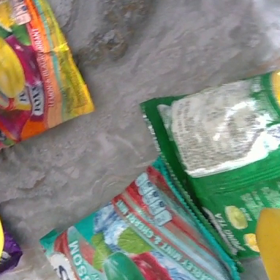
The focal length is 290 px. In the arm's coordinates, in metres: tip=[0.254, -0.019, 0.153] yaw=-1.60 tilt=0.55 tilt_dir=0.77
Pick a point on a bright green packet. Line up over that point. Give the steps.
Bright green packet: at (243, 153)
Spot straight below the gripper: (192, 158)
Error right in the image ≈ 0.031 m
Error up in the image ≈ 0.008 m
Image right, in the arm's axes = (cos(yaw), sin(yaw)) = (cos(-1.60), sin(-1.60)) = (-0.029, -1.000)
Image up, in the arm's axes = (-sin(yaw), cos(yaw)) = (1.000, -0.029)
Move = error right × image right + error up × image up = 0.031 × (-0.029, -1.000) + 0.008 × (1.000, -0.029) = (0.007, -0.031) m
Target = tip + move = (0.254, -0.019) + (0.007, -0.031) = (0.261, -0.050) m
Distance to move = √(0.007² + (-0.031)²) = 0.032 m
Lined up before moving (within 0.02 m)? 0.032 ≥ 0.02, so no
